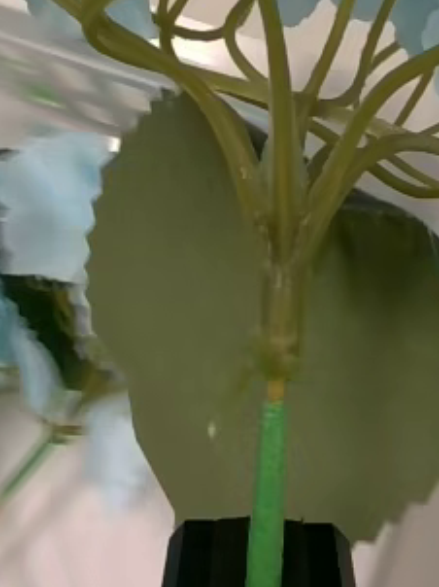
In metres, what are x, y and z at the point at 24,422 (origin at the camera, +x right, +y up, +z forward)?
(-0.083, -0.054, 0.345)

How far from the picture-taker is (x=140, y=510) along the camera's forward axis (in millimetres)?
338

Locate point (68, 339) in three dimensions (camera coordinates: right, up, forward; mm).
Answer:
(-53, -15, 281)

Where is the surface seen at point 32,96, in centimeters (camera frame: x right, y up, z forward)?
(-8.5, 8.9, 33.9)

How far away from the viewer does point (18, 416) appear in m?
0.345

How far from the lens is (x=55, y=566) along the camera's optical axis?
1.124 feet

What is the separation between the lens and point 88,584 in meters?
0.341

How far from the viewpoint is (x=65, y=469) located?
1.124ft

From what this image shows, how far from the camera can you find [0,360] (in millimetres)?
325

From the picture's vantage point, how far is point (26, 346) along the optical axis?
0.284m

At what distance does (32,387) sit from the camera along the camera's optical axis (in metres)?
0.295

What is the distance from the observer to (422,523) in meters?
0.326
